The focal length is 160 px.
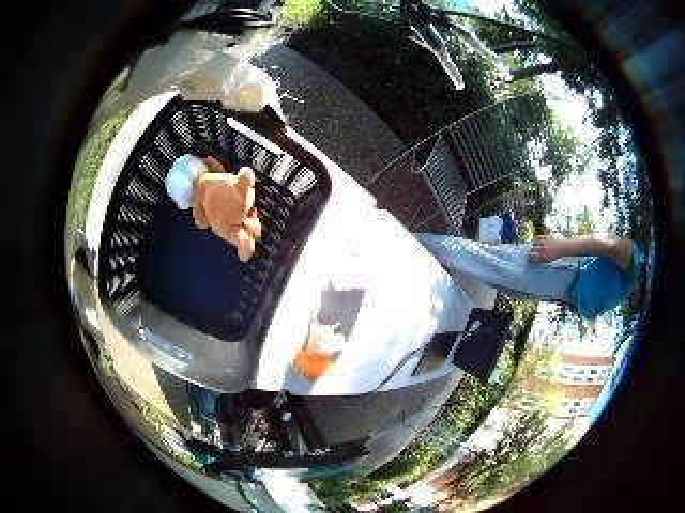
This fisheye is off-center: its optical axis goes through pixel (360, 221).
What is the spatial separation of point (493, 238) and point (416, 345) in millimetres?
942

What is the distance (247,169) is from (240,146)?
3.07 inches

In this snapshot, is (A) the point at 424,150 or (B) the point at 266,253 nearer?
(B) the point at 266,253

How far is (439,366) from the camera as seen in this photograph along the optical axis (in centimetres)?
71.9

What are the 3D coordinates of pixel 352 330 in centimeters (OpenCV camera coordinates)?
(-1.2, 25.0, 40.1)

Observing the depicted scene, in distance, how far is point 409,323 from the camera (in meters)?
0.531

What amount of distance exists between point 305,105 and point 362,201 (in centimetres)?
87.2

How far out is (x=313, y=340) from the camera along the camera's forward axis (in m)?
0.299

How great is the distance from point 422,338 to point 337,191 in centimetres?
66.8

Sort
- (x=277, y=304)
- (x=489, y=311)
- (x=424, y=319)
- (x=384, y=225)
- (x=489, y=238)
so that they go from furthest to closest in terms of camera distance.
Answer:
(x=489, y=238)
(x=489, y=311)
(x=424, y=319)
(x=384, y=225)
(x=277, y=304)

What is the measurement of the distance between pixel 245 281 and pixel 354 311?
0.271m

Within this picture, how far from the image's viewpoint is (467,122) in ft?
2.684

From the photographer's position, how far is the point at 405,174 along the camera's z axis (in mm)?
1225

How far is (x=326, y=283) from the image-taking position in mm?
358

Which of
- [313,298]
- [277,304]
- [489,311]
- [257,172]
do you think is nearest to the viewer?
[277,304]

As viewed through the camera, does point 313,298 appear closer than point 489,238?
Yes

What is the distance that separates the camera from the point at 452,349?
827 mm

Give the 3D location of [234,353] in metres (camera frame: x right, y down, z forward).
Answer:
(-0.259, 0.246, 0.236)

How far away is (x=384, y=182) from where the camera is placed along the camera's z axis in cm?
111.1

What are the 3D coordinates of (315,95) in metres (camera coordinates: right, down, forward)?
(-0.265, -0.930, 0.807)

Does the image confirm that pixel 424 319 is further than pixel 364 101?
No

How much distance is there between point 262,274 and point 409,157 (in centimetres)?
137.1

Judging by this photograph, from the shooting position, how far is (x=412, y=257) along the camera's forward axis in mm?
521
